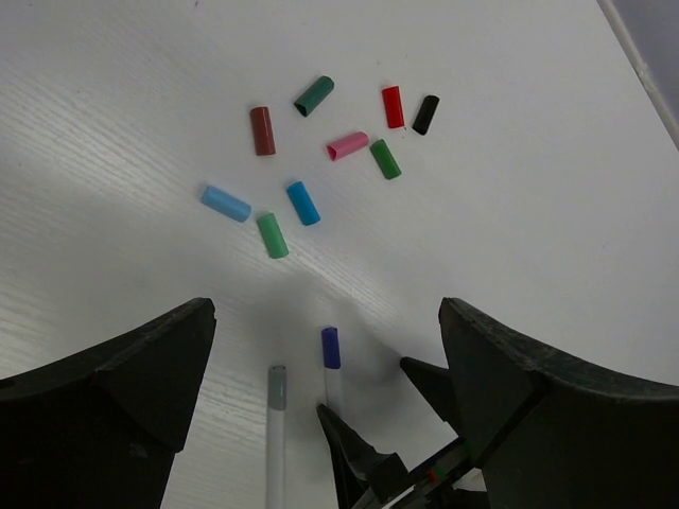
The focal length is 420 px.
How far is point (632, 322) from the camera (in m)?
0.55
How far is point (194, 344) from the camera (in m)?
0.13
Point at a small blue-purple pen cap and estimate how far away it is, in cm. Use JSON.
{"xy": [329, 334], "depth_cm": 31.5}
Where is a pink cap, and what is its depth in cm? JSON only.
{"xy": [354, 142], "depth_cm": 30.3}
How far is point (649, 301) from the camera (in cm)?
56.5
